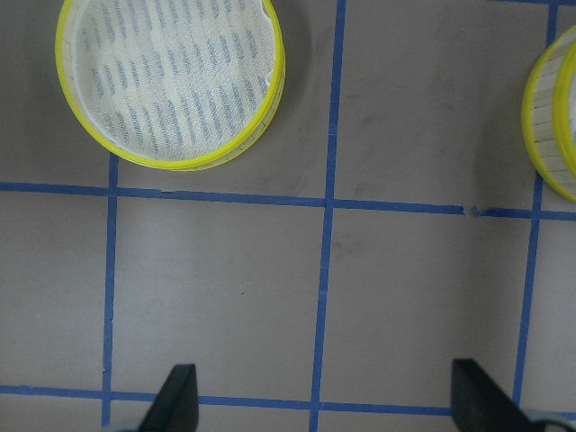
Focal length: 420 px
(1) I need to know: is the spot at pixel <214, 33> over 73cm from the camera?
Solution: No.
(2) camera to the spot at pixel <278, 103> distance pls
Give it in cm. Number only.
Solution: 46.4
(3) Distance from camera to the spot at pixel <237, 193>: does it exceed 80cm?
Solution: No.
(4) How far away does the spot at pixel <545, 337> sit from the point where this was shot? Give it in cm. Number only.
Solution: 48.8
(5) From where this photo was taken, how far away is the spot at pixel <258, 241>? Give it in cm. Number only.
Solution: 47.7
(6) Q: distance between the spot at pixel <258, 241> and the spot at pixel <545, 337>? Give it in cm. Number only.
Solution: 35.4
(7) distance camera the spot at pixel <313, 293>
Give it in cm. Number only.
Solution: 48.2
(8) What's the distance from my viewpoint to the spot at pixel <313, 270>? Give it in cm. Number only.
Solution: 48.0
